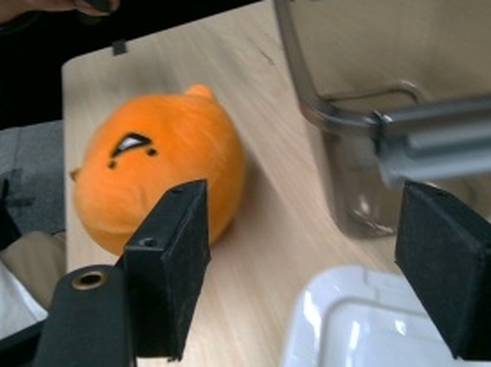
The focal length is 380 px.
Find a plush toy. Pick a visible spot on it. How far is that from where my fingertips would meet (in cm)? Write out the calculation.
Where the fingertips would meet: at (297, 209), depth ≈ 11.2 cm
Plush toy: at (166, 142), depth ≈ 24.5 cm
Forward = object depth − fingertip depth = 24.5 − 11.2 = 13.3 cm
Right of the fingertips ≈ -7.2 cm
Down from the fingertips ≈ -3.3 cm
Straight-line distance = √(forward² + right² + down²) = √(13.3² + (-7.2)² + (-3.3)²) = 15.5 cm
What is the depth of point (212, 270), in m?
0.289
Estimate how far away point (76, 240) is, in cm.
32.7
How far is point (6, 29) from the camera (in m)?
0.430
